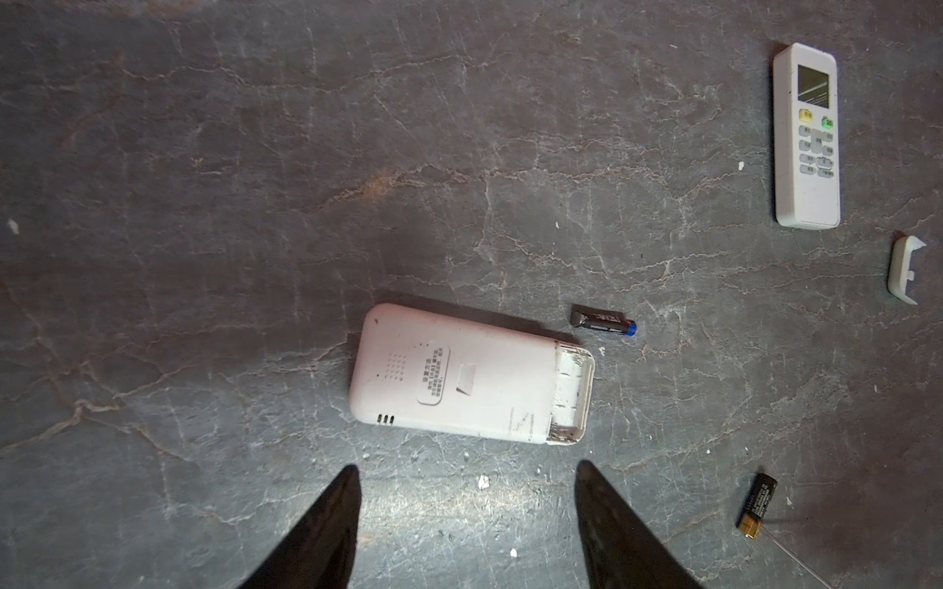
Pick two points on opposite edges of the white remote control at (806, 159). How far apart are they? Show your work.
True span ≈ 13.4 cm
Endpoints: (803, 45), (808, 229)
Apparent span = sqrt((808 - 803)^2 + (229 - 45)^2) = 184 px
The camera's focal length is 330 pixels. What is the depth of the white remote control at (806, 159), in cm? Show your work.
Depth = focal length * true span / apparent span = 330 * 13.4 / 184 = 24.0 cm
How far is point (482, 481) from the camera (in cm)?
18.5
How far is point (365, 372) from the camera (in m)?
0.155
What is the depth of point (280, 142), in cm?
16.2
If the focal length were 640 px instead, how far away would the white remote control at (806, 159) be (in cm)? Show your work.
Depth = focal length * true span / apparent span = 640 * 13.4 / 184 = 46.6 cm
